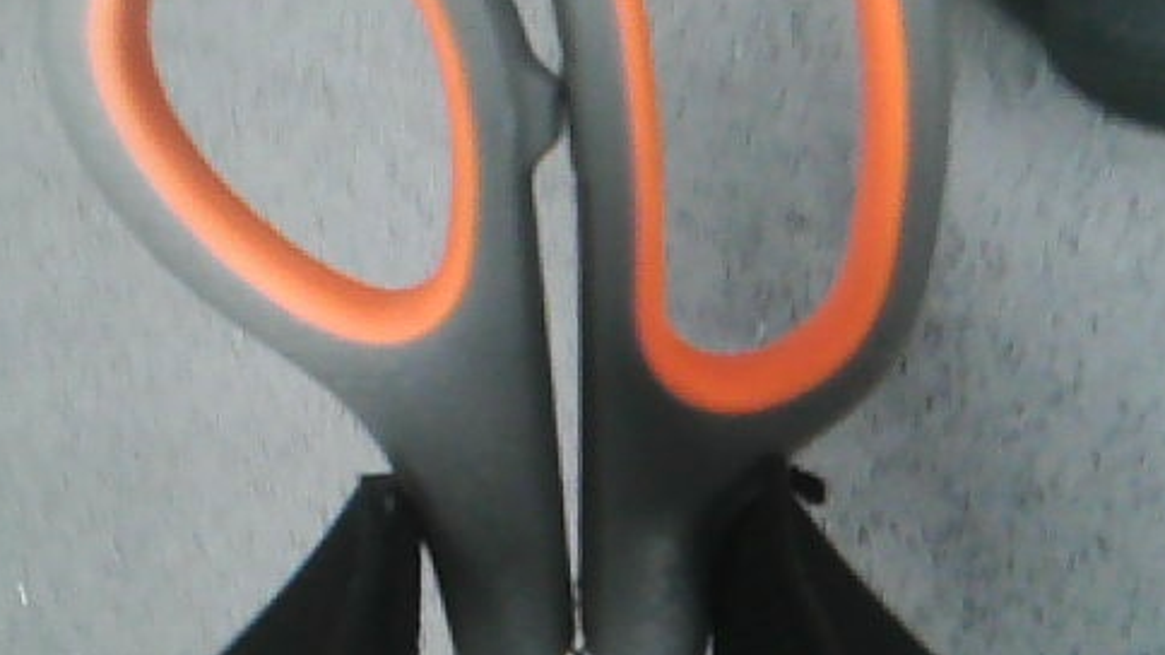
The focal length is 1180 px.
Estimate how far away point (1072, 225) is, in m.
0.292
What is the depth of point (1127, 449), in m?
0.283
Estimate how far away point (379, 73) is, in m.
0.398
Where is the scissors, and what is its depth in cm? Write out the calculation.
Location: (441, 362)
Opposite edges: (325, 384), (937, 7)
Span in pixels = √((937 − 325)² + (384 − 7)²) = 719 px
True span ≈ 6.3 cm
Distance from the camera = focal length × true span ÷ span in pixels = 1180 × 6.3 ÷ 719 = 10.3 cm
